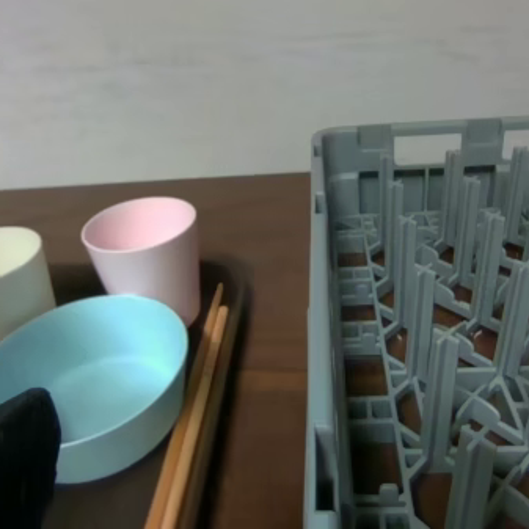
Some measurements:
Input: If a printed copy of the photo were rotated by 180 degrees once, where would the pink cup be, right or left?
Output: Right.
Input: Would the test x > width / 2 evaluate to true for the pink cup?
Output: No.
